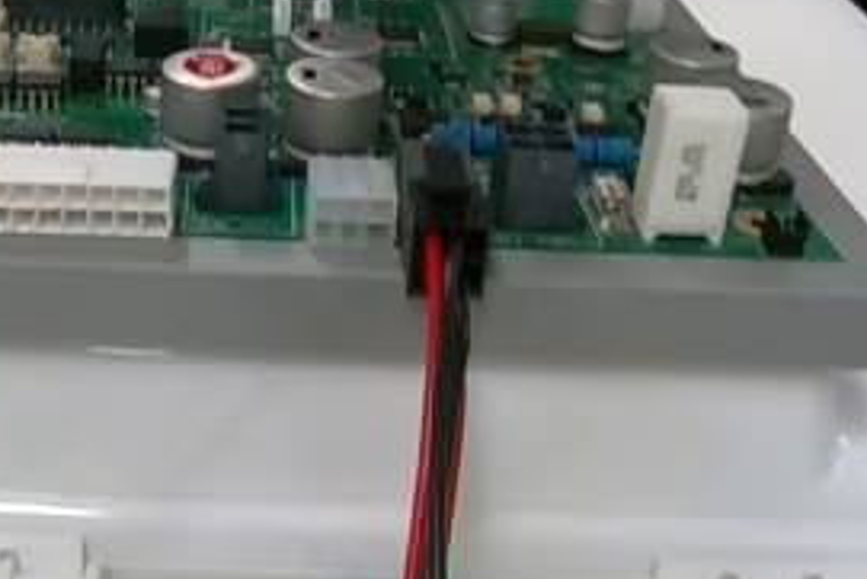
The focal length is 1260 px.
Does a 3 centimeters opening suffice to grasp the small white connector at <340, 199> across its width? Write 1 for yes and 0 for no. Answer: 1
